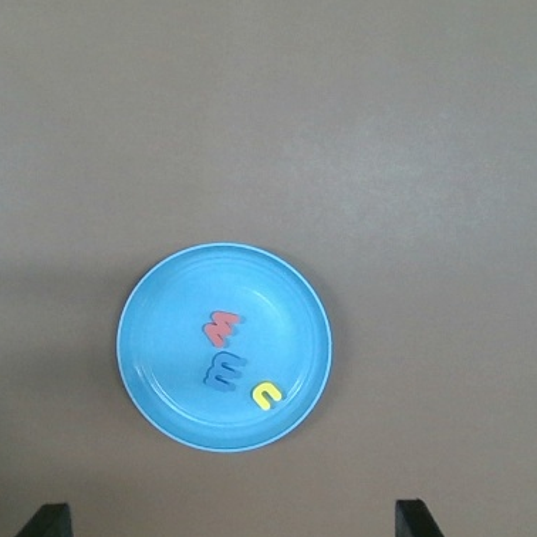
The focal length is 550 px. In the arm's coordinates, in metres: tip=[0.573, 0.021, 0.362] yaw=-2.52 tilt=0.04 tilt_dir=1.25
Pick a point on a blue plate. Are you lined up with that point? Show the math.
Blue plate: at (148, 378)
Going straight down, the gripper lands at: (268, 319)
Gap right in the picture: about -0.115 m
Gap up in the picture: about -0.056 m
Picture right, in the arm's axes = (cos(yaw), sin(yaw)) = (cos(-2.52), sin(-2.52)) = (-0.813, -0.582)
Picture up, in the arm's axes = (-sin(yaw), cos(yaw)) = (0.582, -0.813)
Move = gap right * picture right + gap up * picture up = -0.115 * (-0.813, -0.582) + (-0.056) * (0.582, -0.813) = (0.061, 0.112) m
Goal = tip + move = (0.573, 0.021) + (0.061, 0.112) = (0.634, 0.133) m
Distance to move = sqrt(0.061^2 + 0.112^2) = 0.128 m
Lined up (within 0.02 m)? 0.128 >= 0.02, so no
